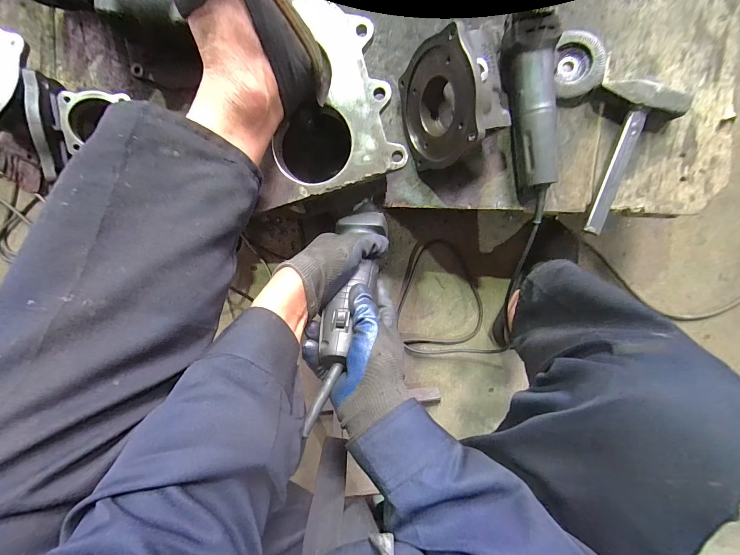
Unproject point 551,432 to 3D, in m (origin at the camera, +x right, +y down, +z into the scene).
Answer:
(0.139, 0.119, 0.252)

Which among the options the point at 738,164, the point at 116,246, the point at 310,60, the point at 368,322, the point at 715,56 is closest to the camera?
the point at 116,246

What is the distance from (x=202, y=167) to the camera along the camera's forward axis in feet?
0.94

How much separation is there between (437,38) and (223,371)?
446 millimetres

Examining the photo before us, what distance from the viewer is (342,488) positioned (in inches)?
13.14

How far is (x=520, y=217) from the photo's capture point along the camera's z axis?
660mm

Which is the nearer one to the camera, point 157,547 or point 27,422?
point 157,547

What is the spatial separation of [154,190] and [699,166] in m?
0.73

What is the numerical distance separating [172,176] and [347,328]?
20.3cm

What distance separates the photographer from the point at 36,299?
0.21 m

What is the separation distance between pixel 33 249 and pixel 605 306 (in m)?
0.50

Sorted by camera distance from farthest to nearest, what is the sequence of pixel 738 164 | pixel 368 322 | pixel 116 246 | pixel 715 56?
pixel 738 164 > pixel 715 56 > pixel 368 322 > pixel 116 246

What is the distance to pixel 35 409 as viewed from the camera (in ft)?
0.62

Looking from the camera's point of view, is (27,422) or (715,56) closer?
(27,422)

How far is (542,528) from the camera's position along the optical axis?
9.23 inches

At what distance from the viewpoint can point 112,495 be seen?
0.568 feet

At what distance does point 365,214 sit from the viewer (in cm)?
42.4

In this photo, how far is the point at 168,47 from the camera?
47.2cm

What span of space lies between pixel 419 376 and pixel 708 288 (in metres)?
0.62

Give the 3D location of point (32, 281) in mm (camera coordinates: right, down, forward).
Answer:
(-221, 3, 216)

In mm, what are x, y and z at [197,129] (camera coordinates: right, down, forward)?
(-149, -128, 284)

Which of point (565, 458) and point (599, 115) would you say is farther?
point (599, 115)

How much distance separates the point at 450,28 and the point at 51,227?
1.443 feet
